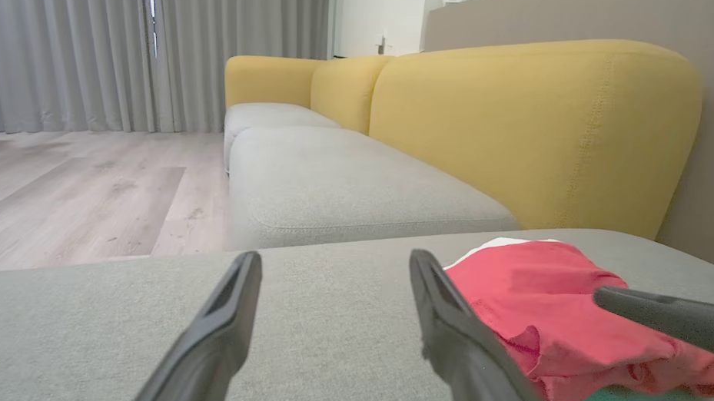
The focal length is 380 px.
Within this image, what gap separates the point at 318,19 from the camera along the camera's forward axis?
359.3cm

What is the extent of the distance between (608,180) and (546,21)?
702mm

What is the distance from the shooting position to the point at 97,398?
209mm

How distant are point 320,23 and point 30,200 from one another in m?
2.86

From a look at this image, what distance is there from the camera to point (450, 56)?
3.963 ft

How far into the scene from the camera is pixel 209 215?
1.54 m

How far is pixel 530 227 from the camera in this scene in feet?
2.68

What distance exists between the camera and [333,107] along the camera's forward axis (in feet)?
7.30

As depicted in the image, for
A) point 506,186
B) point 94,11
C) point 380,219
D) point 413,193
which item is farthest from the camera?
point 94,11

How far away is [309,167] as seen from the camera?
88.4 centimetres

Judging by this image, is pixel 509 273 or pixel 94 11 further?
pixel 94 11

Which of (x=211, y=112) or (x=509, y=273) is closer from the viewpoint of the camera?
(x=509, y=273)

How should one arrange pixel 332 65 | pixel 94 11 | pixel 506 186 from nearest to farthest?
pixel 506 186, pixel 332 65, pixel 94 11

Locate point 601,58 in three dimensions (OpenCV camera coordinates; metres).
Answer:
(0.445, -0.258, 0.724)

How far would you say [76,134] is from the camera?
9.833 feet

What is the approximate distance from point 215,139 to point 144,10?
120.6 cm

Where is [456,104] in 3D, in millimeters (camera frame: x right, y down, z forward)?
(275, -267, 1092)

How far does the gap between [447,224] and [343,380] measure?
1.672 ft

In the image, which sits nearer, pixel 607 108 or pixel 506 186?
pixel 607 108

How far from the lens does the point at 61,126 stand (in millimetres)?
3116

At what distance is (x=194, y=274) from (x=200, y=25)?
3519mm

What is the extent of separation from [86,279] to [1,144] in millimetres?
3136

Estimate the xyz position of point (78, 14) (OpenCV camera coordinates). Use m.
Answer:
(-2.248, -1.511, 2.953)
